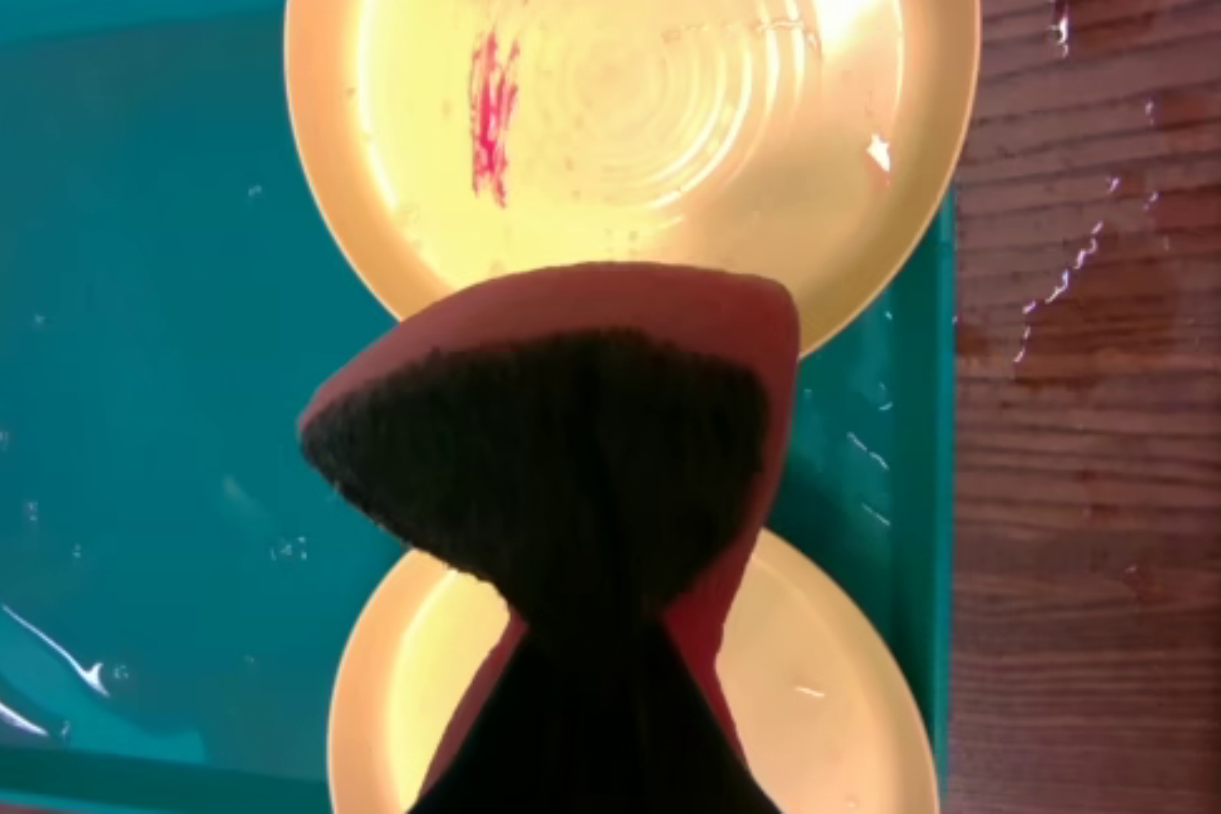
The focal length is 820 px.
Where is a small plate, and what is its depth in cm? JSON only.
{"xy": [820, 699], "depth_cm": 24.5}
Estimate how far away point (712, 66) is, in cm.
22.9
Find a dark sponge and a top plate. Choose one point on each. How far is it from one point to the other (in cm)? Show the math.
Dark sponge: at (553, 453), depth ≈ 8.2 cm
Top plate: at (604, 84), depth ≈ 23.5 cm
Offset across the image ≈ 8.9 cm
Depth offset = 23.5 - 8.2 = 15.3 cm
Straight-line distance = sqrt(offset across the image^2 + depth offset^2) = sqrt(8.9^2 + 15.3^2) = 17.7 cm
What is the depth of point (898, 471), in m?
0.241
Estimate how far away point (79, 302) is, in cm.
29.7
